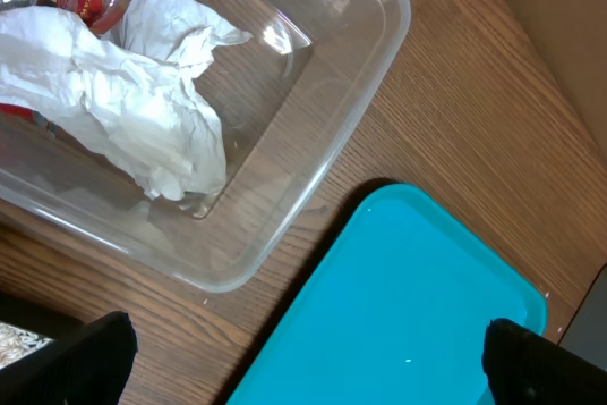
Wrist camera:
Query: Where does the teal tray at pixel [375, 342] sit, left or right, with respect to the gripper?
Result: Right.
Query: Can you tell how far the teal tray is from the camera?
Result: 34.7 centimeters.
Query: Gripper-frame vertical error to the teal tray?
Result: Down by 19.9 centimeters.
